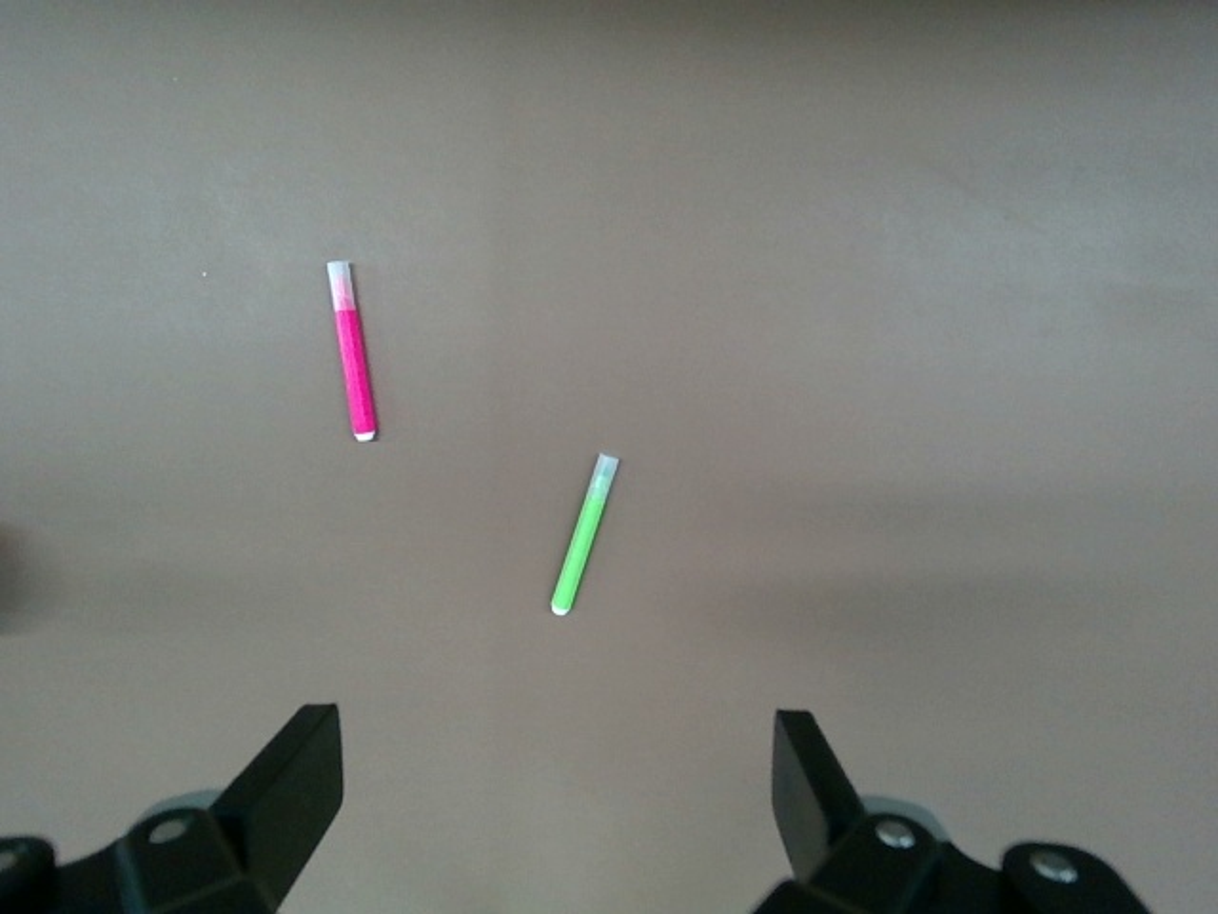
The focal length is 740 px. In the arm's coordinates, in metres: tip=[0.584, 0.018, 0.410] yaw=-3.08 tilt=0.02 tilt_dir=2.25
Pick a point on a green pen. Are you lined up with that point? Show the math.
Green pen: at (606, 465)
Going straight down, the gripper lands at: (589, 468)
Error right in the picture: about 0.013 m
Error up in the picture: about 0.002 m
Picture right, in the arm's axes = (cos(yaw), sin(yaw)) = (cos(-3.08), sin(-3.08)) = (-0.998, -0.062)
Picture up, in the arm's axes = (-sin(yaw), cos(yaw)) = (0.062, -0.998)
Move = error right * picture right + error up * picture up = 0.013 * (-0.998, -0.062) + 0.002 * (0.062, -0.998) = (-0.013, -0.003) m
New position = tip + move = (0.584, 0.018) + (-0.013, -0.003) = (0.571, 0.015) m
Distance to move = sqrt((-0.013)^2 + (-0.003)^2) = 0.013 m
Lined up (within 0.02 m)? 0.013 < 0.02, so yes
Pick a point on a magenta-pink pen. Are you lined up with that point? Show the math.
Magenta-pink pen: at (362, 410)
Going straight down, the gripper lands at: (589, 468)
Error right in the picture: about -0.170 m
Error up in the picture: about 0.047 m
Picture right, in the arm's axes = (cos(yaw), sin(yaw)) = (cos(-3.08), sin(-3.08)) = (-0.998, -0.062)
Picture up, in the arm's axes = (-sin(yaw), cos(yaw)) = (0.062, -0.998)
Move = error right * picture right + error up * picture up = -0.170 * (-0.998, -0.062) + 0.047 * (0.062, -0.998) = (0.173, -0.036) m
New position = tip + move = (0.584, 0.018) + (0.173, -0.036) = (0.757, -0.018) m
Distance to move = sqrt(0.173^2 + (-0.036)^2) = 0.177 m
Lined up (within 0.02 m)? 0.177 >= 0.02, so no
